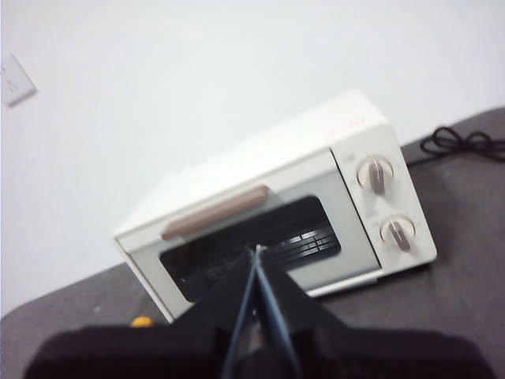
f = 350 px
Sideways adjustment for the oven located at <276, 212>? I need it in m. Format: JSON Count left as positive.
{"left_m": -0.020}
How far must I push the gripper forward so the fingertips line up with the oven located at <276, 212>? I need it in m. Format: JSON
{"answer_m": 0.274}
